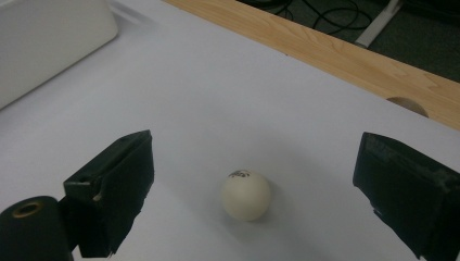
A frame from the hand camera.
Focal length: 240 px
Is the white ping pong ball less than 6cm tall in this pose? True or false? true
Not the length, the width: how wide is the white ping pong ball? about 3.8cm
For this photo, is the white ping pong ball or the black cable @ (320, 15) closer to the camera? the white ping pong ball
